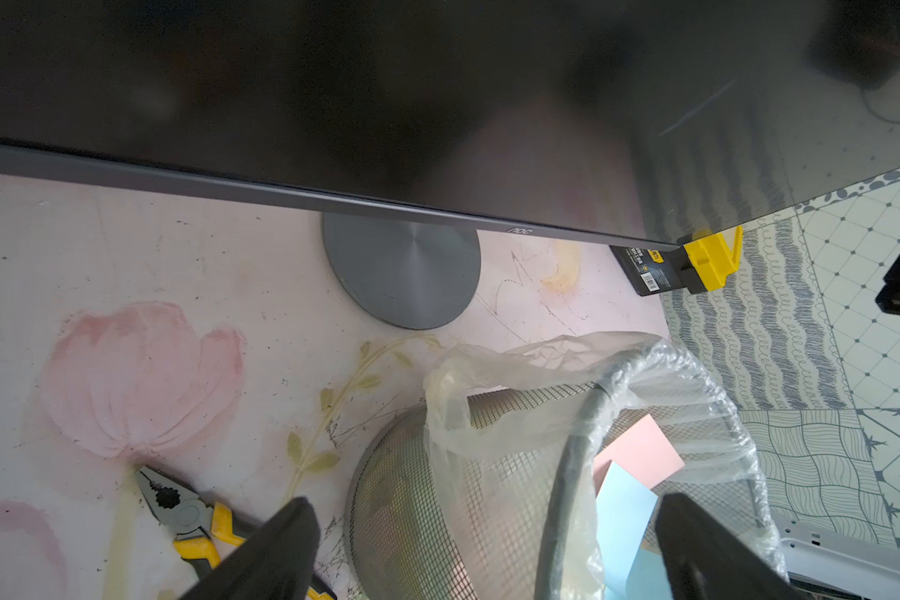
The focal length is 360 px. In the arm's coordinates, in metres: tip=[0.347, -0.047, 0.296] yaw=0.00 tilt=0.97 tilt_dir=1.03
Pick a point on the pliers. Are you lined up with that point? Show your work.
Pliers: at (176, 504)
Where the gripper would land if lowered vertically: (291, 465)
Offset right in the image: about -0.072 m
Offset up in the image: about -0.020 m
Image right, in the arm's axes = (cos(yaw), sin(yaw)) = (cos(0.00), sin(0.00)) = (1.000, 0.000)
Image up, in the arm's axes = (-sin(yaw), cos(yaw)) = (0.000, 1.000)
Move = offset right * image right + offset up * image up = -0.072 * (1.000, 0.000) + (-0.020) * (0.000, 1.000) = (-0.072, -0.020) m
Goal = tip + move = (0.347, -0.047) + (-0.072, -0.020) = (0.275, -0.067) m
Distance to move = sqrt((-0.072)^2 + (-0.020)^2) = 0.075 m
Lined up (within 0.02 m)? 0.075 >= 0.02, so no
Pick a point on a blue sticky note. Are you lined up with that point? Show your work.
Blue sticky note: at (625, 501)
Where the gripper would land if lowered vertically: (291, 465)
Offset right in the image: about 0.190 m
Offset up in the image: about -0.022 m
Image right, in the arm's axes = (cos(yaw), sin(yaw)) = (cos(0.00), sin(0.00)) = (1.000, 0.000)
Image up, in the arm's axes = (-sin(yaw), cos(yaw)) = (0.000, 1.000)
Move = offset right * image right + offset up * image up = 0.190 * (1.000, 0.000) + (-0.022) * (0.000, 1.000) = (0.190, -0.022) m
Goal = tip + move = (0.347, -0.047) + (0.190, -0.022) = (0.537, -0.069) m
Distance to move = sqrt(0.190^2 + (-0.022)^2) = 0.191 m
Lined up (within 0.02 m)? 0.191 >= 0.02, so no
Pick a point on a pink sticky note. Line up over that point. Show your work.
Pink sticky note: at (643, 452)
Where the gripper would land if lowered vertically: (291, 465)
Offset right in the image: about 0.198 m
Offset up in the image: about 0.010 m
Image right, in the arm's axes = (cos(yaw), sin(yaw)) = (cos(0.00), sin(0.00)) = (1.000, 0.000)
Image up, in the arm's axes = (-sin(yaw), cos(yaw)) = (0.000, 1.000)
Move = offset right * image right + offset up * image up = 0.198 * (1.000, 0.000) + 0.010 * (0.000, 1.000) = (0.198, 0.010) m
Goal = tip + move = (0.347, -0.047) + (0.198, 0.010) = (0.545, -0.037) m
Distance to move = sqrt(0.198^2 + 0.010^2) = 0.198 m
Already lined up (within 0.02 m)? 0.198 >= 0.02, so no
